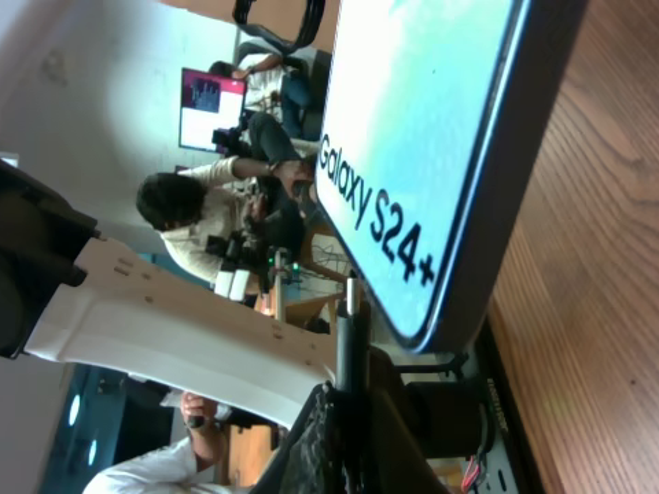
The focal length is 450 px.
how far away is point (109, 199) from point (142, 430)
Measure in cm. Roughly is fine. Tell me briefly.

Measured in 3D, the distance from point (142, 430) to point (109, 199) is 201 cm.

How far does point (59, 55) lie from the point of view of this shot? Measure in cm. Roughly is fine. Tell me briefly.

Point (59, 55) is at a depth of 337 cm.

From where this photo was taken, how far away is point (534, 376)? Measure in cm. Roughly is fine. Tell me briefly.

From the lens, point (534, 376) is about 35 cm away.

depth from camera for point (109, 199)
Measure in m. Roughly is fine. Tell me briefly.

The range from the camera to point (109, 199) is 4.05 m.

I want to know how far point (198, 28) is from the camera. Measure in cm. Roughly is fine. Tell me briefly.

Looking through the camera, point (198, 28) is about 329 cm away.

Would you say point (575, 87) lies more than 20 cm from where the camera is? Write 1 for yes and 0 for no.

1

